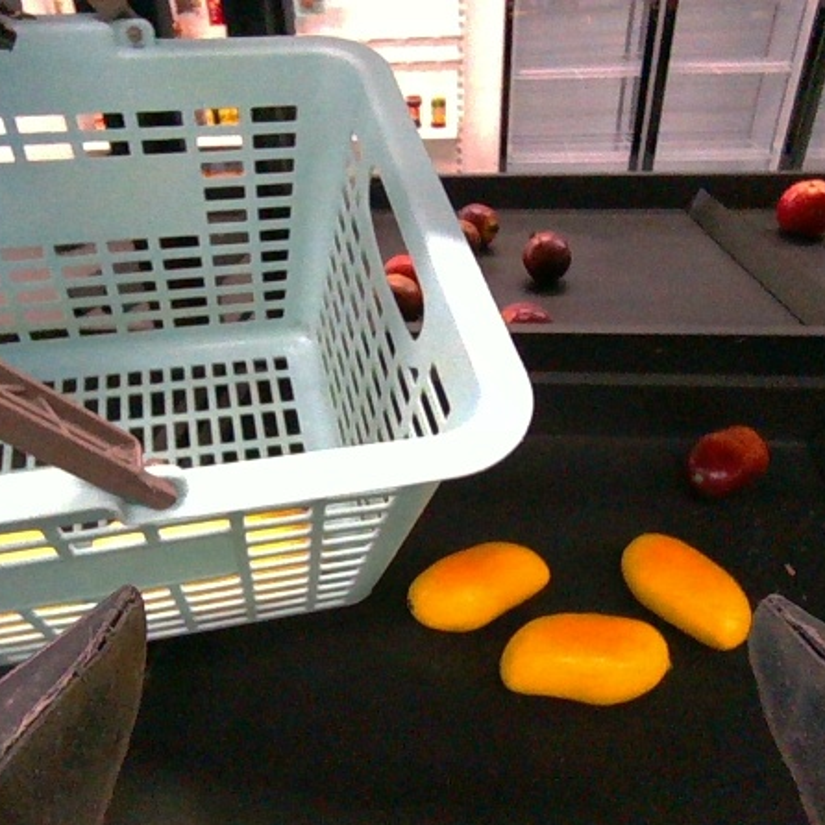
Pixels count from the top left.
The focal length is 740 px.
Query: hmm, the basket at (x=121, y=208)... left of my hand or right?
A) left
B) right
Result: A)
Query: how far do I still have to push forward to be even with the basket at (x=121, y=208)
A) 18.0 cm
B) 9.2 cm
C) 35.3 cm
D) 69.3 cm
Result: C)
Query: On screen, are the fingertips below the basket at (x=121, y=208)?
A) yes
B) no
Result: A)
